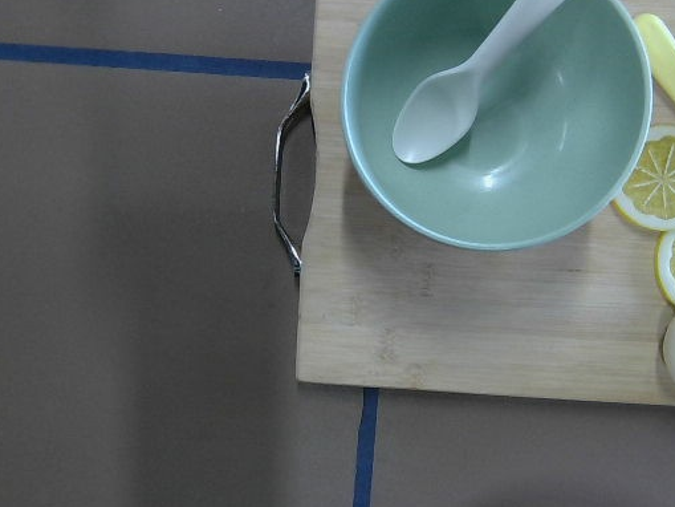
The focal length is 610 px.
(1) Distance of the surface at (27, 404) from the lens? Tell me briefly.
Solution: Somewhere near 370mm.
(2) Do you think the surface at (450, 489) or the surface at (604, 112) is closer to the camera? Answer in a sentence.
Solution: The surface at (604, 112) is nearer the lens.
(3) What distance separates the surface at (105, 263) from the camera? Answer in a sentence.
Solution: The camera is 367mm from the surface at (105, 263).
